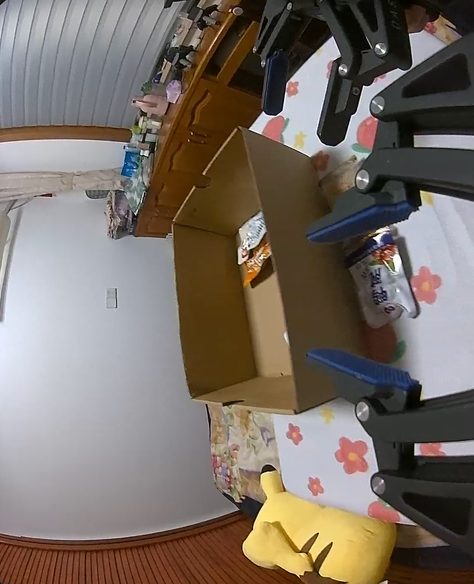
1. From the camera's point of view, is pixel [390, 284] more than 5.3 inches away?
yes
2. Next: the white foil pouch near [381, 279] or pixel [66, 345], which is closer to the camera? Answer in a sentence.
Checking the white foil pouch near [381, 279] against pixel [66, 345], the one with less depth is the white foil pouch near [381, 279].
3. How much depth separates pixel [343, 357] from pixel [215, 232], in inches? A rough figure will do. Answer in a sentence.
Behind pixel [343, 357], at a greater camera distance, sits pixel [215, 232], by 15 inches.
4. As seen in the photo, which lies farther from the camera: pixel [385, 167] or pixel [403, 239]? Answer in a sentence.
Between pixel [385, 167] and pixel [403, 239], the object deeper in the scene is pixel [403, 239].
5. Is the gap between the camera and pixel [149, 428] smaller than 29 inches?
no
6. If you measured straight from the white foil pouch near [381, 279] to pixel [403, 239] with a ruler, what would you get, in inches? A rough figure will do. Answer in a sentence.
The white foil pouch near [381, 279] and pixel [403, 239] sit about 2 inches from each other.
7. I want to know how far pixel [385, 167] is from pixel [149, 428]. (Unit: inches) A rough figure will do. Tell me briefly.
Pixel [385, 167] and pixel [149, 428] are 82 inches apart.
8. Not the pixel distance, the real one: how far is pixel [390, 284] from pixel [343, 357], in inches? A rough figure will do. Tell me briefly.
Going straight from pixel [390, 284] to pixel [343, 357] covers 6 inches.
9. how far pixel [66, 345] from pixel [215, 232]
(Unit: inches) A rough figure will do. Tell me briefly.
Straight-line distance, pixel [66, 345] to pixel [215, 232]: 69 inches.
